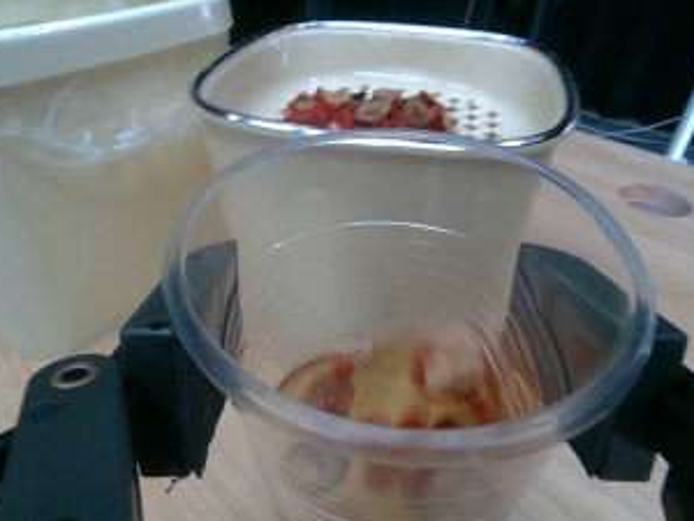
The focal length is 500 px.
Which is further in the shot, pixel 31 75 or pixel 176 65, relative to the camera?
pixel 176 65

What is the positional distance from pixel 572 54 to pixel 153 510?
232.1 cm

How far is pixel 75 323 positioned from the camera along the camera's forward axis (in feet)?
0.773

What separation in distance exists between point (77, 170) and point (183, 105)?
56 millimetres

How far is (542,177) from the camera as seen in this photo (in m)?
0.105

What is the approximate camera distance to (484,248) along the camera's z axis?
0.132 metres

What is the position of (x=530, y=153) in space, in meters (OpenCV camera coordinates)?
(0.056, -0.033, 0.156)

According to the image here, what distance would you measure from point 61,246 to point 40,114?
5.8 centimetres

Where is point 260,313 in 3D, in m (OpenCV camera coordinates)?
(-0.024, 0.014, 0.135)

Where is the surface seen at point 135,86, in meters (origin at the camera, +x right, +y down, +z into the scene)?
(-0.088, -0.072, 0.204)

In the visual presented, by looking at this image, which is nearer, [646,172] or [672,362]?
[672,362]

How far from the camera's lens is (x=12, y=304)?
0.716 feet

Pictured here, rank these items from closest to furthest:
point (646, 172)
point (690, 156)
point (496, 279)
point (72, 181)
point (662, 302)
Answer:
point (496, 279)
point (72, 181)
point (662, 302)
point (646, 172)
point (690, 156)

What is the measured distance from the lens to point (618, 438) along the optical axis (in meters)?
0.078

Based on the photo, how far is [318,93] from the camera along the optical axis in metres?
0.234

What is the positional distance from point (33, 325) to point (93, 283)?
32 mm

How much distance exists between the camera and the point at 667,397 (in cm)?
7.4

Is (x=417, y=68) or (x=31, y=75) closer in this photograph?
(x=31, y=75)

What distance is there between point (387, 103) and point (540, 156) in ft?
0.267

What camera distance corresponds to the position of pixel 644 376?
0.243 ft

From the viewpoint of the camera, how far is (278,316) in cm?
14.3

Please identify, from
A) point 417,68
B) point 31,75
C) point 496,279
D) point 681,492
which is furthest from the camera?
point 417,68

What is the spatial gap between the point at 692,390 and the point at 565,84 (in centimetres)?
15.4
